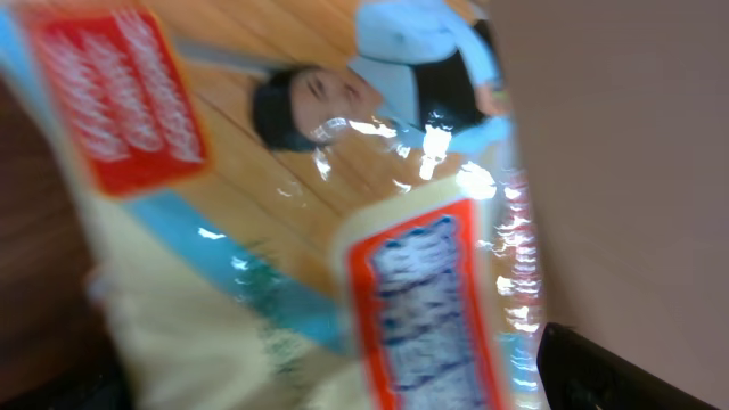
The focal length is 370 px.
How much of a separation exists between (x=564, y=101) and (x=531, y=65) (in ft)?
0.126

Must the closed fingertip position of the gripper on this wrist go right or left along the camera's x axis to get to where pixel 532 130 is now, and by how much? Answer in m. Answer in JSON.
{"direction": "right", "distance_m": 0.142}

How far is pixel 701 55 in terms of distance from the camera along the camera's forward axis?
235 mm

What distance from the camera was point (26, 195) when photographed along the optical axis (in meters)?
0.092

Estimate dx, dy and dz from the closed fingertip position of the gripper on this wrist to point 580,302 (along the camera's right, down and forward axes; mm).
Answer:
(219, 64, 271)

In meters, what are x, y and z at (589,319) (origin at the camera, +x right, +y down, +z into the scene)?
(0.231, 0.117, 0.371)

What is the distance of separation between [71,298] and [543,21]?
307mm

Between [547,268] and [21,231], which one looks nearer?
[21,231]

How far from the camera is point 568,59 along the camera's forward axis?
0.268 meters

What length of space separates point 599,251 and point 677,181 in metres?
0.085

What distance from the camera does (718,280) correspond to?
0.291 metres

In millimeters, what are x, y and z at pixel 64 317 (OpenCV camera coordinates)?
(-75, 29, 92)

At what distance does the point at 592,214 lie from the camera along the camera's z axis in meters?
0.315

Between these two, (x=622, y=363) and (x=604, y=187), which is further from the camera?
(x=604, y=187)

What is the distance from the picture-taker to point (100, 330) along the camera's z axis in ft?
0.316

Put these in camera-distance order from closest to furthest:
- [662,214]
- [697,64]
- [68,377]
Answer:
[68,377] → [697,64] → [662,214]

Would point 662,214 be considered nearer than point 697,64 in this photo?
No

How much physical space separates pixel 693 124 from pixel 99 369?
34.3cm

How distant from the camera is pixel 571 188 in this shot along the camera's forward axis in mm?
314

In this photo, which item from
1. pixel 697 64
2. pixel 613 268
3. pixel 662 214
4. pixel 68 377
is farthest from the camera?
pixel 613 268

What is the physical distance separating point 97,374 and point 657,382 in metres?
0.100

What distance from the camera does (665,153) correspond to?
0.267 metres

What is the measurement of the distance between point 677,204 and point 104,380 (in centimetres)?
35.9

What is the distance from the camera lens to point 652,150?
27.1 centimetres

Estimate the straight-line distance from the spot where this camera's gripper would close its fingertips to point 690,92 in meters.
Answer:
0.288

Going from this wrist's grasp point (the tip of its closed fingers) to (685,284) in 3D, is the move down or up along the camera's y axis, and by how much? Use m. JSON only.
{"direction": "down", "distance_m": 0.032}

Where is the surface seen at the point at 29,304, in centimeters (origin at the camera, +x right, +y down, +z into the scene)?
(-8.0, 2.4, 8.8)
